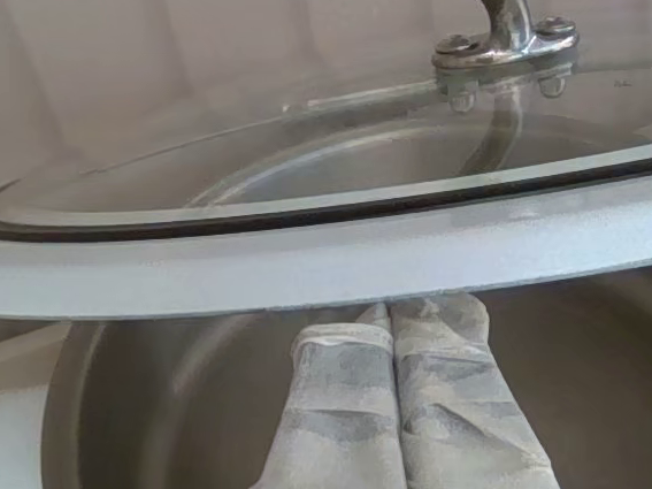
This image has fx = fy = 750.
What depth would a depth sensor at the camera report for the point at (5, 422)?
28.7cm
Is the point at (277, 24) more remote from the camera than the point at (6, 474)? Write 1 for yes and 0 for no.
1
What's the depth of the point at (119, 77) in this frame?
44.2cm
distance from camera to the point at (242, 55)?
45.8cm
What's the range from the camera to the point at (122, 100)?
44.9cm
